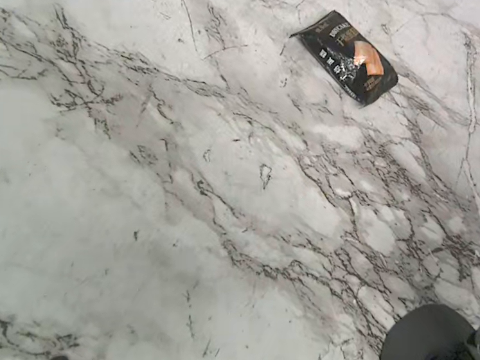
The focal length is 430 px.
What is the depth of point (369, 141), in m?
0.31
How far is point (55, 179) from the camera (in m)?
0.22
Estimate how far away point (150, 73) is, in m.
0.27
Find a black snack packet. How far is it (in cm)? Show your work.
Position in the image: (355, 63)
Edge pixels: (317, 21), (383, 93)
Size in pixels = √((383 − 317)² + (93 − 21)²) = 98 px
Actual size ≈ 7.1 cm
Distance = focal length × actual size ÷ size in pixels = 430 × 7.1 ÷ 98 = 31.2 cm
